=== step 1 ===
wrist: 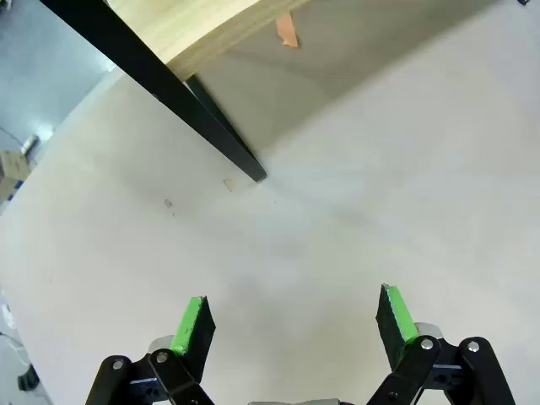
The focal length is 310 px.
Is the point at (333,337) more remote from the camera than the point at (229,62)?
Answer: No
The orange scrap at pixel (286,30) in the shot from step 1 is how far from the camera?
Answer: 26.9 cm
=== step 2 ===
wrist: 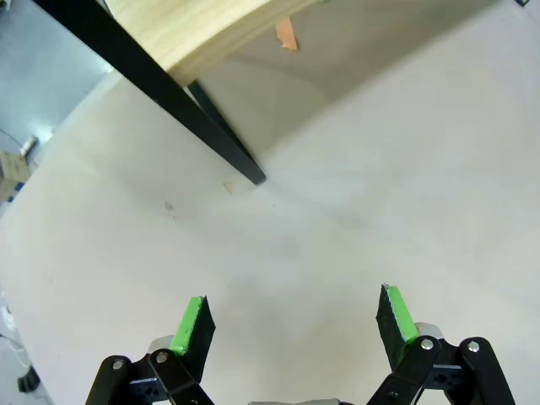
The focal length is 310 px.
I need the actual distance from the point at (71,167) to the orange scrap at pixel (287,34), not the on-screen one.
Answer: 28.0 cm
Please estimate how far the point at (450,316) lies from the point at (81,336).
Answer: 36.7 cm
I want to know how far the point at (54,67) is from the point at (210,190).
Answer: 173.6 cm
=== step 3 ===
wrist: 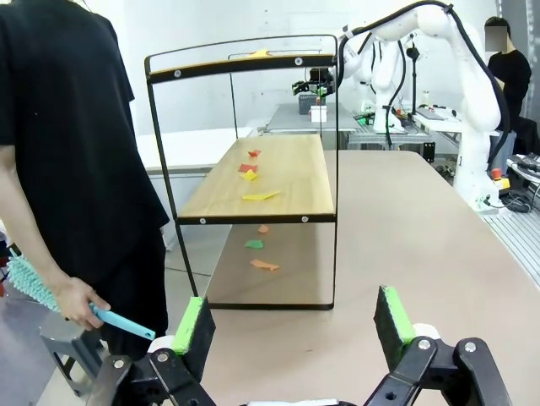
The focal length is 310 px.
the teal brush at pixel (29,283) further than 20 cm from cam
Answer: Yes
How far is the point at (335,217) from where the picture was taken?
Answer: 35.6 cm
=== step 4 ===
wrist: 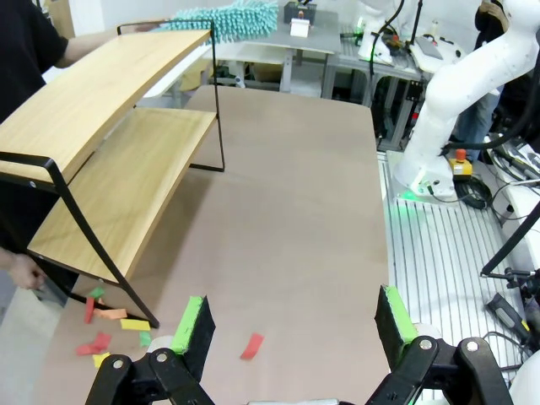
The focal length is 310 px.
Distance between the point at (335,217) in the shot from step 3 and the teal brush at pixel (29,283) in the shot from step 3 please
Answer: 61.7 cm
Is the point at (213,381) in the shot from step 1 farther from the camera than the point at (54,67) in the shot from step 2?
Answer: No
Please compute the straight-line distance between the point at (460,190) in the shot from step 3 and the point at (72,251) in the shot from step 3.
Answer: 116.2 cm
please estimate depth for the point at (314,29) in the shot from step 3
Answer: 306.9 cm
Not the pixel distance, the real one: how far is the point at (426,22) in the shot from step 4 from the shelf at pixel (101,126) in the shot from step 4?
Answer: 347.8 cm
